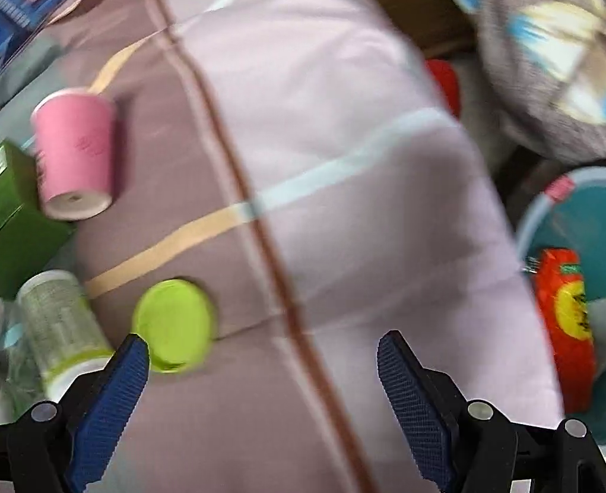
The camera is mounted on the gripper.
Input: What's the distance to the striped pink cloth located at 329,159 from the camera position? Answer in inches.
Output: 8.6 inches.
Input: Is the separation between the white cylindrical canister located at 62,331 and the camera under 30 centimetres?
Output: Yes.
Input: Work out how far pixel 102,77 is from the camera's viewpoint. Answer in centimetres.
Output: 29.1 centimetres.
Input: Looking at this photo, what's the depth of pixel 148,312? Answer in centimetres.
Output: 21.1 centimetres.
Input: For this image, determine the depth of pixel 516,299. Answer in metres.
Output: 0.172 metres.
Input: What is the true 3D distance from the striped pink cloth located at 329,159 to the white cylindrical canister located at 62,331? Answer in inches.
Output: 7.6 inches.
